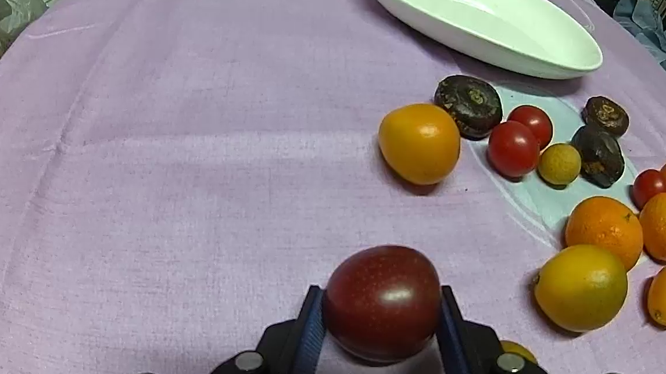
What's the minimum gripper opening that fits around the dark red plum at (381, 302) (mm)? Around 36mm, I'd say.
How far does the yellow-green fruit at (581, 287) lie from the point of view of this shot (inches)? It's about 4.6in away.
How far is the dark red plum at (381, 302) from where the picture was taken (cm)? About 9.8cm.
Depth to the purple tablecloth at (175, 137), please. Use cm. It's about 15.4cm away.
